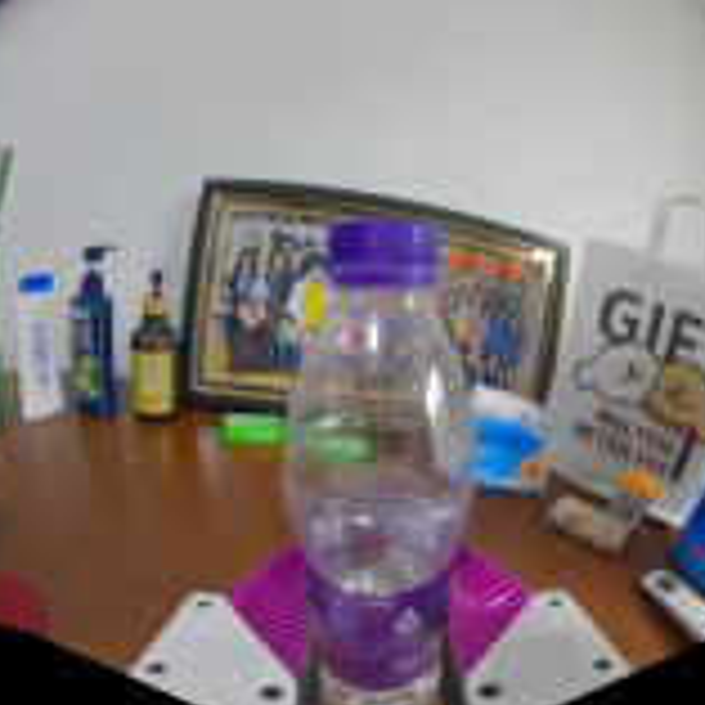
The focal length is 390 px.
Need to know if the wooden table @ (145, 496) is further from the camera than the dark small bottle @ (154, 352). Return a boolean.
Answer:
false
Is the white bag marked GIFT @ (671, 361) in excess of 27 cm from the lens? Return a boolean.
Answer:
true
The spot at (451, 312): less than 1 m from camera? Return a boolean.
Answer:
true
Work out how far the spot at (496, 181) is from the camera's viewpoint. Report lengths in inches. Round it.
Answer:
The depth of the spot at (496, 181) is 25 in.
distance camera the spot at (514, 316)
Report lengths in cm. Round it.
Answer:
The distance between the lens and the spot at (514, 316) is 61 cm.
